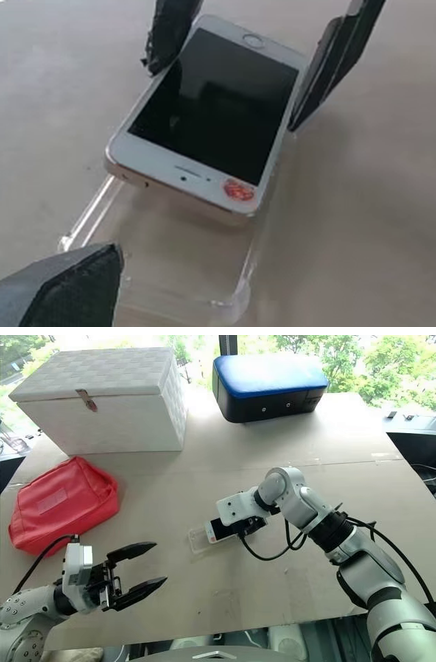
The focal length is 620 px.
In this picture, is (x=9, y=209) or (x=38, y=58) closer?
(x=9, y=209)

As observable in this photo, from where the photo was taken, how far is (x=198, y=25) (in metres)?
0.289

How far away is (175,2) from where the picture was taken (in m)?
0.250

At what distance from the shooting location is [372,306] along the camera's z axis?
0.185m

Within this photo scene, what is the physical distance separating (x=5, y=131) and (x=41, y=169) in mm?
25

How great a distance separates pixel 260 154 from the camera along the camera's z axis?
22.6cm

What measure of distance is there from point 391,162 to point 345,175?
2.5cm

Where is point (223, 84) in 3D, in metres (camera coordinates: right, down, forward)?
(0.003, -0.032, 0.258)

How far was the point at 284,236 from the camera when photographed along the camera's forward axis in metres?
0.206

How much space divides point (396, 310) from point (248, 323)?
4.8cm

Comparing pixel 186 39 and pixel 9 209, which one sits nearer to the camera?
pixel 9 209

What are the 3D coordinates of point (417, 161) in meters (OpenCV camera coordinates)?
(0.085, -0.001, 0.254)

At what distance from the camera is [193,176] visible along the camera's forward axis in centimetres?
20.9

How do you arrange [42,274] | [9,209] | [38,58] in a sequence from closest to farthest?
[42,274] < [9,209] < [38,58]

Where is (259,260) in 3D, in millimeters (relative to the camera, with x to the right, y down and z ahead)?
(13, 31, 195)

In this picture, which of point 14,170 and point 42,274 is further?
point 14,170

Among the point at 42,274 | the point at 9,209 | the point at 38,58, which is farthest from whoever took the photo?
the point at 38,58

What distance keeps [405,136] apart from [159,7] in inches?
4.63

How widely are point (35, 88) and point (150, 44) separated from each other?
49mm

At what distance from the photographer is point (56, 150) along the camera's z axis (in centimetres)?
22.5

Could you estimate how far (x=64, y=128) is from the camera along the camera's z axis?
0.775 ft

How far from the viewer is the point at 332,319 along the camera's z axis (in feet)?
0.588

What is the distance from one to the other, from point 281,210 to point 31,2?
175 millimetres
